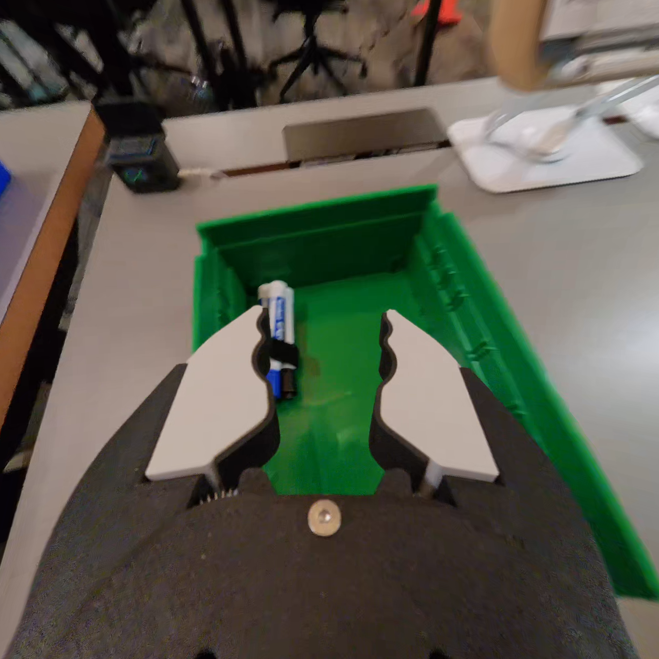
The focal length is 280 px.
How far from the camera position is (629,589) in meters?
0.132

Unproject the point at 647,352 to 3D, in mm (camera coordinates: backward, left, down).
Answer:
(-272, -312, 23)

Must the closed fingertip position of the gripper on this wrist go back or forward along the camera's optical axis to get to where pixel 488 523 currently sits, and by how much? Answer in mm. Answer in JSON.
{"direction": "back", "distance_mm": 92}

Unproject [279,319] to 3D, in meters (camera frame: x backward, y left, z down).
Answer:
(-0.267, 0.049, -0.010)

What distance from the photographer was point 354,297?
31.1cm

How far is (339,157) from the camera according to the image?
1.410 ft

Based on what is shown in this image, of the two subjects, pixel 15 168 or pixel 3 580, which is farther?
pixel 15 168

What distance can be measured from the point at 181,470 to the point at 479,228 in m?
0.398

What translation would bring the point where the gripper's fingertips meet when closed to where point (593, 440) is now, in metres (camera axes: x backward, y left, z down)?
(-0.095, -0.231, 0.105)

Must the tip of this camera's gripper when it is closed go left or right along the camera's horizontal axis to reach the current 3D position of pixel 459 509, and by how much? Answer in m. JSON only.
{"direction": "right", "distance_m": 0.027}

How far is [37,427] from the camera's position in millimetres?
285

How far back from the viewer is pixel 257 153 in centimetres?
43.6

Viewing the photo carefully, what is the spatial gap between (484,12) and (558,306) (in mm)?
3369

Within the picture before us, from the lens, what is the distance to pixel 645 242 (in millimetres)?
329

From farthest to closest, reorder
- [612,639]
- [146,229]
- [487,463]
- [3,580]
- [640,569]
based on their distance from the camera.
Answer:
[146,229] → [3,580] → [640,569] → [487,463] → [612,639]

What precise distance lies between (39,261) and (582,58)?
57.7 cm

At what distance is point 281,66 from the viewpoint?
195.9 centimetres

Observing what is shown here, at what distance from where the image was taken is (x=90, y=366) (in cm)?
29.0

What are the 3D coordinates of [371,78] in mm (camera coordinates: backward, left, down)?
(-1882, -286, -1709)

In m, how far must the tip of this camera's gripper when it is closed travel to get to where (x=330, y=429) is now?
0.146

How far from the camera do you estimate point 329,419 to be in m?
0.255

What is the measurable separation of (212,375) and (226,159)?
462 millimetres

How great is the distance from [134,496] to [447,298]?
248 mm

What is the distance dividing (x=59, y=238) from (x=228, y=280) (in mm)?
264

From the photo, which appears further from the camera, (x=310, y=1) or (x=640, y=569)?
(x=310, y=1)

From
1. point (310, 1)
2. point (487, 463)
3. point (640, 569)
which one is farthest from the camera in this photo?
point (310, 1)
